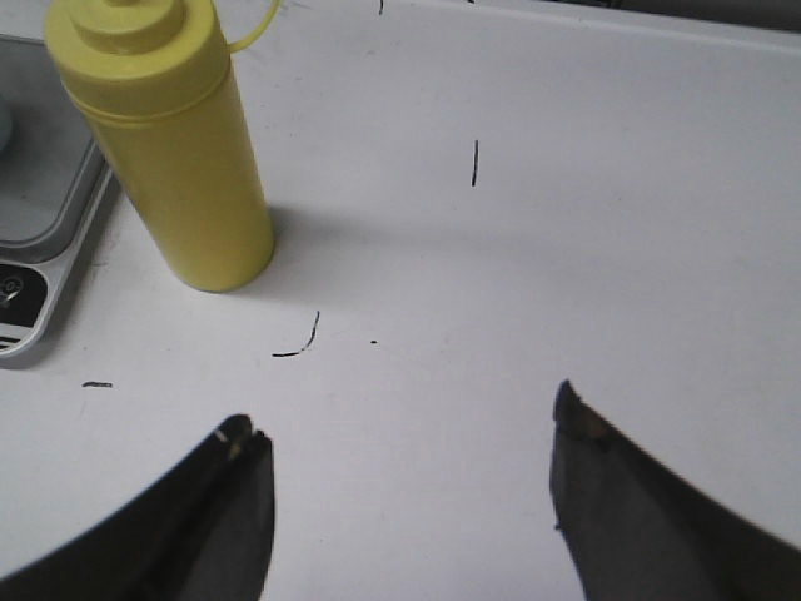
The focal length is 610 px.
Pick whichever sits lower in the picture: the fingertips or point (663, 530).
point (663, 530)

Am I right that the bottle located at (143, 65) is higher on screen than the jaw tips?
yes

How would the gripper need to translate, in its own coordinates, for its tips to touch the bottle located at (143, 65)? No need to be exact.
left by 0.09 metres; up by 0.07 metres; forward by 0.13 metres

